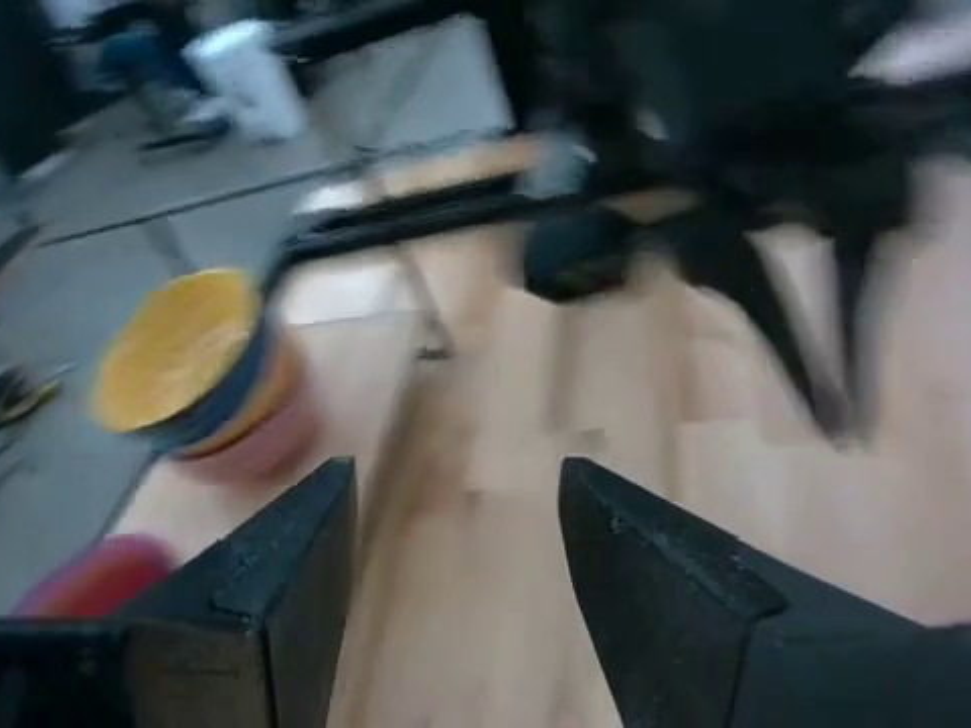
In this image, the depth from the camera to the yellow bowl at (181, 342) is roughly 0.425 m.
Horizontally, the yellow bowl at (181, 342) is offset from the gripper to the left.
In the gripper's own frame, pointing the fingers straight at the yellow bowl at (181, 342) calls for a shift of 0.154 m left and 0.073 m down.
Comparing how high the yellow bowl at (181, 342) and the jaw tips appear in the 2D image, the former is higher.
